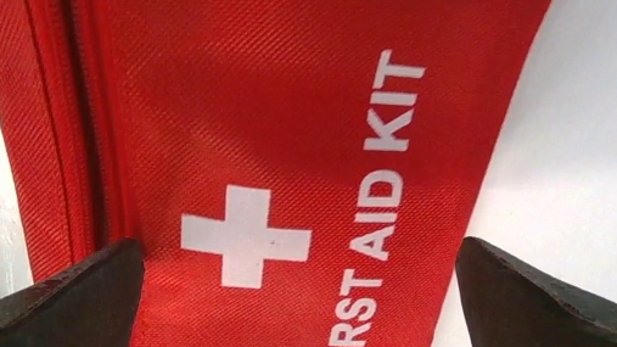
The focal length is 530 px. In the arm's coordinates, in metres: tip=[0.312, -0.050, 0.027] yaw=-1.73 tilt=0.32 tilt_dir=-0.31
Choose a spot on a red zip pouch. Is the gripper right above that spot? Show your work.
Red zip pouch: pixel (256, 50)
Where the gripper would land: (297, 237)
Gap right in the picture ≈ -0.009 m
Gap up in the picture ≈ 0.056 m
Picture right, in the arm's axes = (cos(yaw), sin(yaw)) = (cos(-1.73), sin(-1.73)) = (-0.159, -0.987)
Picture up, in the arm's axes = (-sin(yaw), cos(yaw)) = (0.987, -0.159)
Move = gap right * picture right + gap up * picture up = -0.009 * (-0.159, -0.987) + 0.056 * (0.987, -0.159) = (0.057, 0.000) m
New position = tip + move = (0.312, -0.050) + (0.057, 0.000) = (0.369, -0.050) m
Length of the move = sqrt(0.057^2 + 0.000^2) = 0.057 m
Lined up (within 0.02 m)? 0.057 >= 0.02, so no
